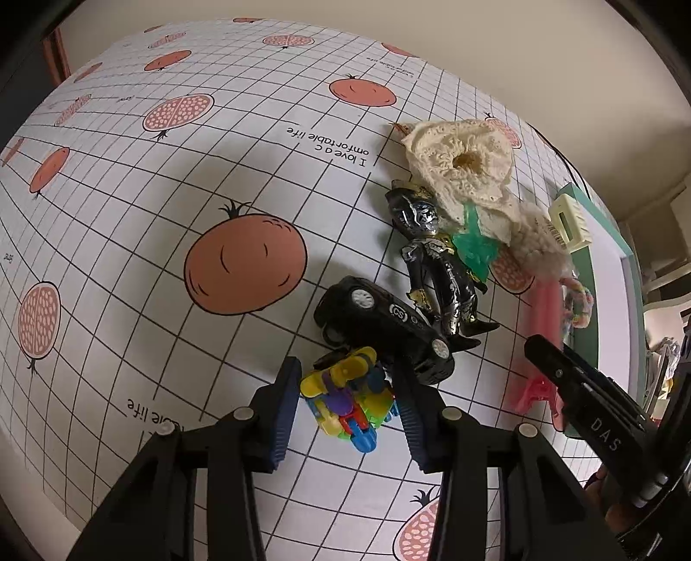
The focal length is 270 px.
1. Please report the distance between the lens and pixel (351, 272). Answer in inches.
around 5.9 inches
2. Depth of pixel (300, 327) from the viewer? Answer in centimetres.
around 13.6 centimetres
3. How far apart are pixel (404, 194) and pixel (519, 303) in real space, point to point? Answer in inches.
around 5.0 inches
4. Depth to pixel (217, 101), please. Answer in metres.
around 0.171 metres
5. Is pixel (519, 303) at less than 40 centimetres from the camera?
yes
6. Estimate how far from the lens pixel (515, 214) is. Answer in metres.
around 0.141 metres
